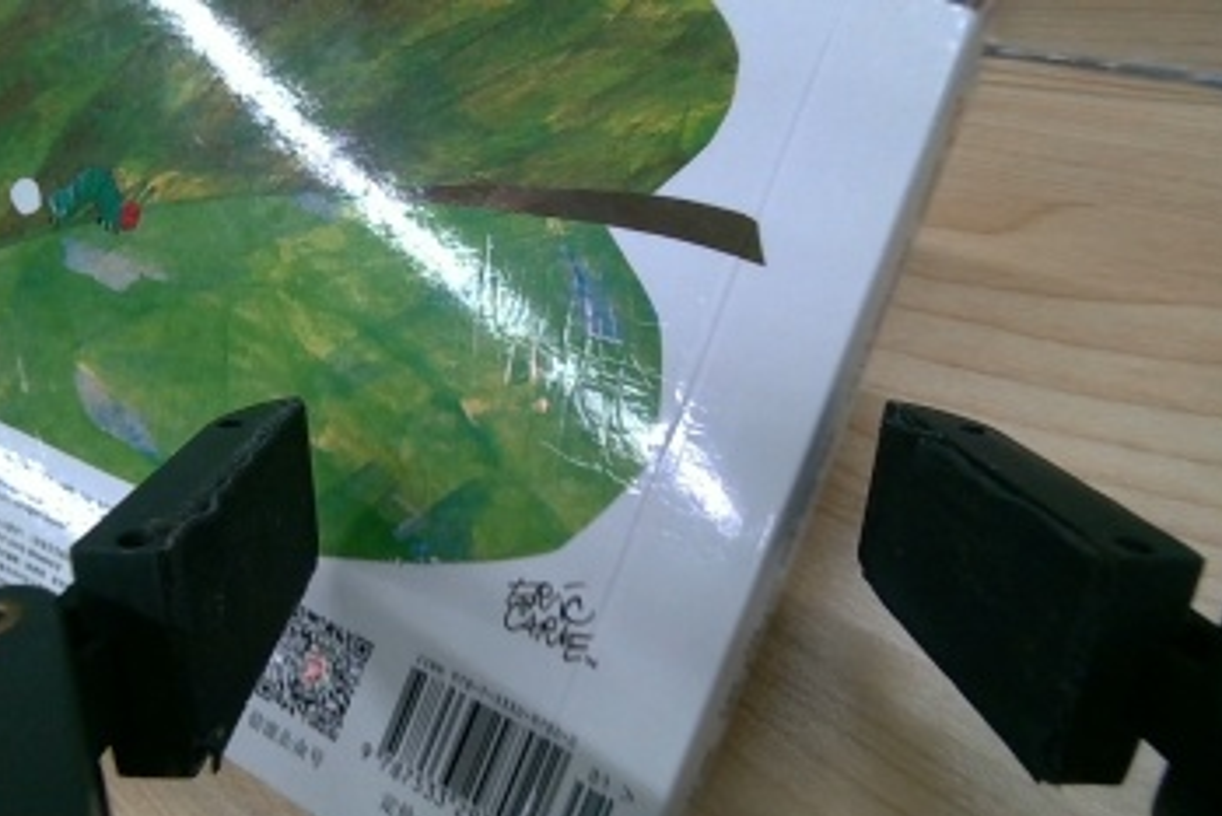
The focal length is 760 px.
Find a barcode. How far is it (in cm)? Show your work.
Position in the image: (470, 751)
Endpoints: (393, 717), (553, 797)
Size in pixels = sqrt((553 - 393)^2 + (797 - 717)^2) = 179 px
Actual size ≈ 2.2 cm
Distance = focal length * actual size / size in pixels = 760 * 2.2 / 179 = 9.3 cm
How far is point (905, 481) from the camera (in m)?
0.083
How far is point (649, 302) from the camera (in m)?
0.100
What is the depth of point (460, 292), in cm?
10.1
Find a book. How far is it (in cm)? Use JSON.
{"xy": [519, 225], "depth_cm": 10.5}
